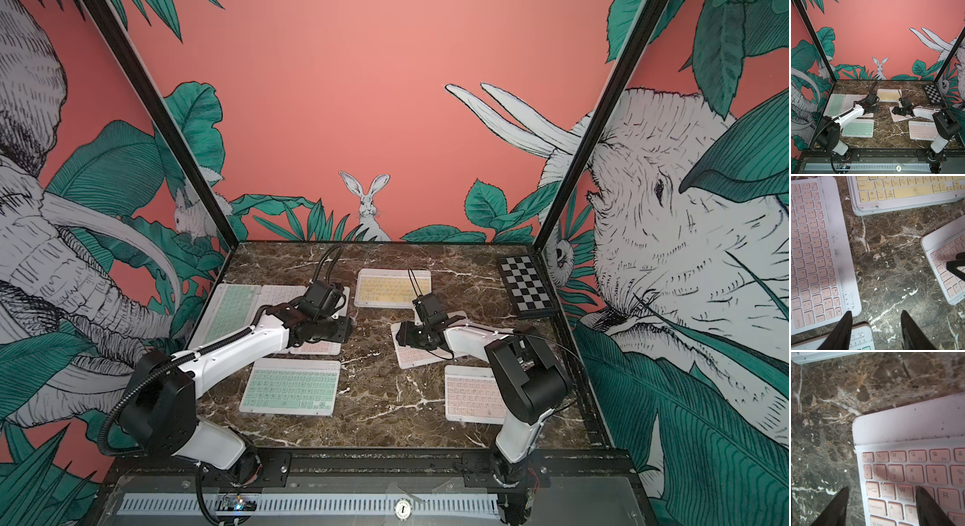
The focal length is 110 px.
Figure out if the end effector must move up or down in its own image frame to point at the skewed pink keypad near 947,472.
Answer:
up
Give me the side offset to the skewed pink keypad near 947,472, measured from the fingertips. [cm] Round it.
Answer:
right: 5
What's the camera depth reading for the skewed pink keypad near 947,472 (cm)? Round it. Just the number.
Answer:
8
